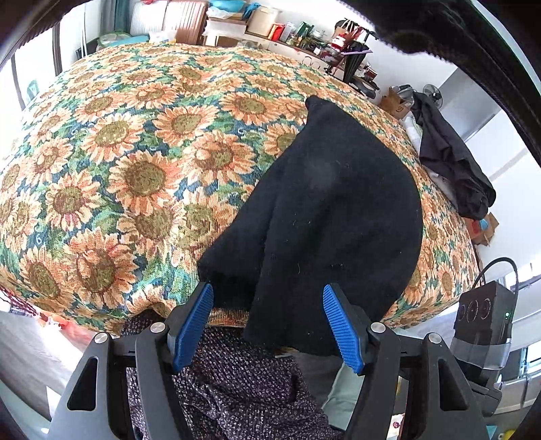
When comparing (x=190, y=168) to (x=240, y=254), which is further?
(x=190, y=168)

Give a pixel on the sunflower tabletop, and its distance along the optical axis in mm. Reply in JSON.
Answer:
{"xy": [135, 142], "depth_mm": 277}

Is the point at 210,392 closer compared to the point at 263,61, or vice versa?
the point at 210,392

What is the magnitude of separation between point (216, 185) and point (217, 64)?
0.450 m

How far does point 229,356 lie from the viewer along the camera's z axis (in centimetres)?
36.7

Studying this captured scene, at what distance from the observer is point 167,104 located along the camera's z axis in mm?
335

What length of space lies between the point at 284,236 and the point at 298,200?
4.0 cm

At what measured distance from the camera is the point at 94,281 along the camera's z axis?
204 mm

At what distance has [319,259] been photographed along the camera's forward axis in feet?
0.648

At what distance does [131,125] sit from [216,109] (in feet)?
0.538

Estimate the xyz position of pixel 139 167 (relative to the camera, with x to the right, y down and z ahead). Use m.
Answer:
(-0.203, -0.099, 0.274)

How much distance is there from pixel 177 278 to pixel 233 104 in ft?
1.093

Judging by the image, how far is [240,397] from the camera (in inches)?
11.92

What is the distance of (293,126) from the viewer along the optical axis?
1.252 feet

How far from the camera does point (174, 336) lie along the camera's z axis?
0.234 ft

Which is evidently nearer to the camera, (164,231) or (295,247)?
(295,247)

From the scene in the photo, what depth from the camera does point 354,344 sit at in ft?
0.239

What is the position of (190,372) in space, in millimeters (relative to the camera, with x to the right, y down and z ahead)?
(-146, 267, 306)
